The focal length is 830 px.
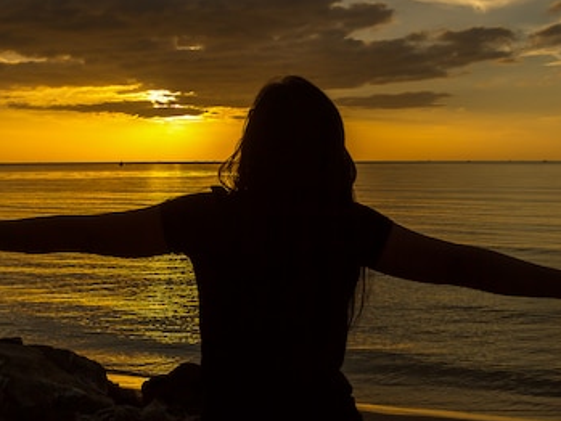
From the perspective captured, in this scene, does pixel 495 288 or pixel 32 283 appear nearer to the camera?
pixel 495 288

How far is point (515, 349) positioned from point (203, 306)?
700 inches

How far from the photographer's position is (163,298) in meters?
26.2

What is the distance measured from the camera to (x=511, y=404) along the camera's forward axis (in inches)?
588

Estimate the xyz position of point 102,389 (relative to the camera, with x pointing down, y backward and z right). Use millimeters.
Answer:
(2591, -11908, -2579)

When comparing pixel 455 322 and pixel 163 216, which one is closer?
pixel 163 216

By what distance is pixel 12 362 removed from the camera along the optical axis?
994 centimetres

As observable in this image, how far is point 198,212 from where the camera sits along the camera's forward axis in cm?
222

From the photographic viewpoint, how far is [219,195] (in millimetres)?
2266

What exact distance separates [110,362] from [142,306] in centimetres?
671

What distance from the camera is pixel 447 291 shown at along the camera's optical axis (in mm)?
27376

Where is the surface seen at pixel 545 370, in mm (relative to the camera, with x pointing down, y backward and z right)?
(3294, -17241, 5455)

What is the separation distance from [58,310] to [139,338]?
4677 millimetres

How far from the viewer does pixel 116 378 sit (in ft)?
52.3

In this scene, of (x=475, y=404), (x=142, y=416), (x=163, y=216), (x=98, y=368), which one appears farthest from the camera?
(x=475, y=404)

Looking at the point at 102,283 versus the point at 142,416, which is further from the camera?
the point at 102,283

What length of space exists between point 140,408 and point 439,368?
8394 millimetres

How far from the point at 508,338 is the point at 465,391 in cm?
485

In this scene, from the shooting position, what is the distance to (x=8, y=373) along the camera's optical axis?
31.5 feet

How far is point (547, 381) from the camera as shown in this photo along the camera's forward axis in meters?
16.4

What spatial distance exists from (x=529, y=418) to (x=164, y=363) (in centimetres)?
746

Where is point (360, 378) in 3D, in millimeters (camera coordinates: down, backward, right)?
(3342, -16546, 1595)

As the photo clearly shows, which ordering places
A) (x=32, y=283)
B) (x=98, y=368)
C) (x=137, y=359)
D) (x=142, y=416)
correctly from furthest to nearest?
(x=32, y=283) → (x=137, y=359) → (x=98, y=368) → (x=142, y=416)
